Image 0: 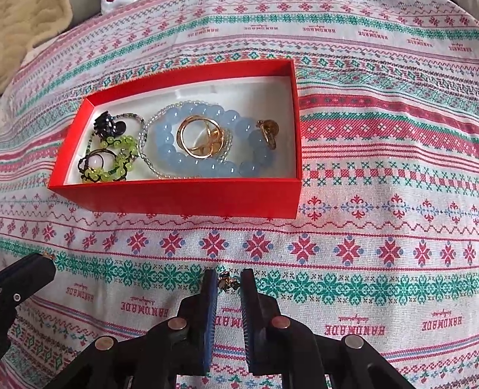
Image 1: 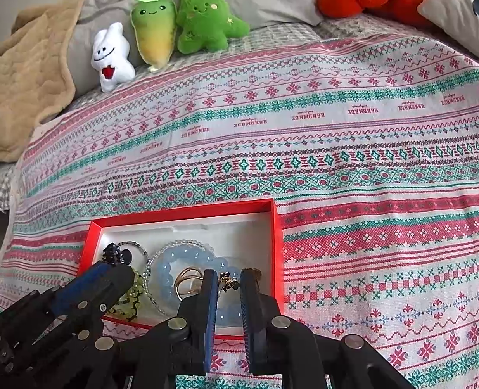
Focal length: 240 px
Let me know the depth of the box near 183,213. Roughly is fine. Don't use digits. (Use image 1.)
eighteen centimetres
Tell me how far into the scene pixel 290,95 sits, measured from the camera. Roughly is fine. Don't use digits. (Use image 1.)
twenty-nine centimetres
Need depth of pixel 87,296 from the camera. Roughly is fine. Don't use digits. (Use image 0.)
fifteen centimetres
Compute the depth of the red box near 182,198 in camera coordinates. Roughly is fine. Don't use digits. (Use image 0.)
fourteen centimetres
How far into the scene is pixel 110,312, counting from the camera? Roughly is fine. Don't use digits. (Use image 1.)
fifteen centimetres
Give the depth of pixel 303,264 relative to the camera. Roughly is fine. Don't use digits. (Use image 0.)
thirteen centimetres
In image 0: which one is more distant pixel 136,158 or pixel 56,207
pixel 56,207
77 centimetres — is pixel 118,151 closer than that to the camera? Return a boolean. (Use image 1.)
true
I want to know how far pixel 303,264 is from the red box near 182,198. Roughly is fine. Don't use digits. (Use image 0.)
eight centimetres
